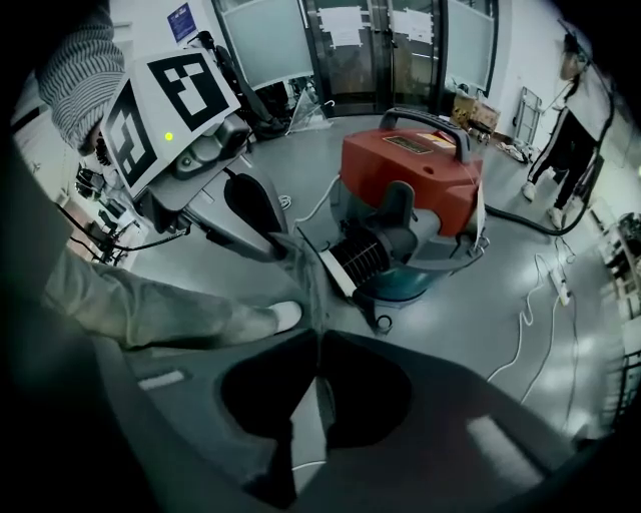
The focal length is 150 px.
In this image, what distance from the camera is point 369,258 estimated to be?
17.3 centimetres

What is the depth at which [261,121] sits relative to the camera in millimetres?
1342

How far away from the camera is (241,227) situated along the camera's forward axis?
0.120 m

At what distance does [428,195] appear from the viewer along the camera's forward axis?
0.155 meters

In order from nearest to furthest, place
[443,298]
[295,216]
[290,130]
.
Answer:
[443,298] < [295,216] < [290,130]

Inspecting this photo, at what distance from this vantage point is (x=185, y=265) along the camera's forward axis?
29.82 inches

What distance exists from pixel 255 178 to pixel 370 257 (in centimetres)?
15.3

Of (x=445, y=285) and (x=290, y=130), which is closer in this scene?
(x=445, y=285)

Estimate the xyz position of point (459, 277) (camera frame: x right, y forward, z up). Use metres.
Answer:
(0.554, 0.478, -0.092)

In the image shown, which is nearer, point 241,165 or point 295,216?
point 241,165

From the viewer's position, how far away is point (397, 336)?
0.430 metres

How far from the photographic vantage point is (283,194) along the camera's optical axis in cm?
90.8

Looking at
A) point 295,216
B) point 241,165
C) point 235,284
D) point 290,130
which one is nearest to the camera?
point 241,165

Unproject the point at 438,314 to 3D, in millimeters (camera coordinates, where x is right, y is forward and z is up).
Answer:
(413, 434, -212)

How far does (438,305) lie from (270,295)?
2.084ft

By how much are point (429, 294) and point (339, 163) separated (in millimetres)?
978

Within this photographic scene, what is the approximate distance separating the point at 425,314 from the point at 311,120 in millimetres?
2136

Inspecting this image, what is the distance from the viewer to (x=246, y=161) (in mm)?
133

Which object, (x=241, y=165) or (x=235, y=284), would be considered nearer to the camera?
(x=241, y=165)

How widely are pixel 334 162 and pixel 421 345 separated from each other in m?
1.156

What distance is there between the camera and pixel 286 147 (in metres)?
1.302

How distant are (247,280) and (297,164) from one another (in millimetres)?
934

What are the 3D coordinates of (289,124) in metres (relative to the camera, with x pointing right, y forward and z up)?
(-0.374, 1.512, 1.586)
